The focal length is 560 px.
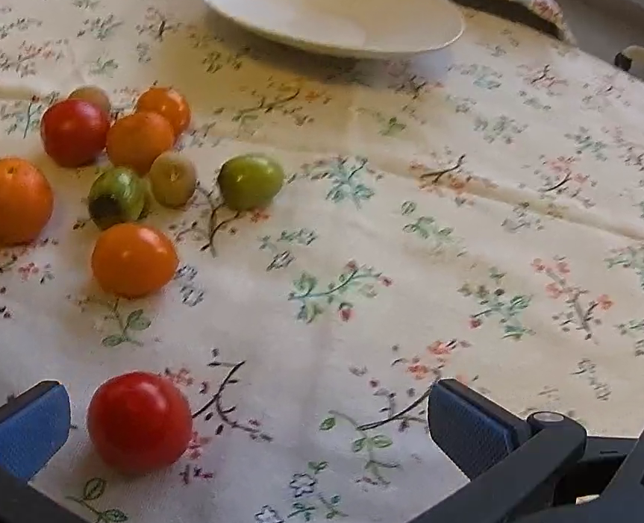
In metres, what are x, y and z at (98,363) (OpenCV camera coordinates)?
(-0.089, 0.042, 0.208)

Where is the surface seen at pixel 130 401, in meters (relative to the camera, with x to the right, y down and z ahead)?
(-0.062, 0.046, 0.170)

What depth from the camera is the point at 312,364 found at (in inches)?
8.89

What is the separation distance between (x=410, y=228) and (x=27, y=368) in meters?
0.201

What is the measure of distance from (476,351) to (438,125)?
18.7 cm

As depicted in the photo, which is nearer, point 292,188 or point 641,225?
point 292,188

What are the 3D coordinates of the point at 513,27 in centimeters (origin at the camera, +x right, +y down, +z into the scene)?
(20.4, -23.9, 51.7)

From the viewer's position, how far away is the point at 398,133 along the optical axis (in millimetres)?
353

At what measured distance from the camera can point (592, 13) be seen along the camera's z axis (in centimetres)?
172.8

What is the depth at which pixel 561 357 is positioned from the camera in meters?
0.253

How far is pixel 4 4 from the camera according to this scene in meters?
0.399

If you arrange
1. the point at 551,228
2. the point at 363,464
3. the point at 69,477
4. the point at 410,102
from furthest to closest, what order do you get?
the point at 410,102
the point at 551,228
the point at 363,464
the point at 69,477

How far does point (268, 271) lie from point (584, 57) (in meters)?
0.465

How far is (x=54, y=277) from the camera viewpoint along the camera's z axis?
0.754ft

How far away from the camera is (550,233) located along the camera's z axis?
0.318 m

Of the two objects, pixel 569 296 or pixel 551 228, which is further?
pixel 551 228

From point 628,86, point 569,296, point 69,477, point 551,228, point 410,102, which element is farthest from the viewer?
point 628,86

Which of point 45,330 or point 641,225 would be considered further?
point 641,225

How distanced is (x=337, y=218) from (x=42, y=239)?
0.150 m

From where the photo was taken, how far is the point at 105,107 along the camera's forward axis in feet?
1.000

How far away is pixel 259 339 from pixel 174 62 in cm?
23.7

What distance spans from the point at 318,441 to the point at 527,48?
460 millimetres

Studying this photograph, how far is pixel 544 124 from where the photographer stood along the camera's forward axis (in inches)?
16.17
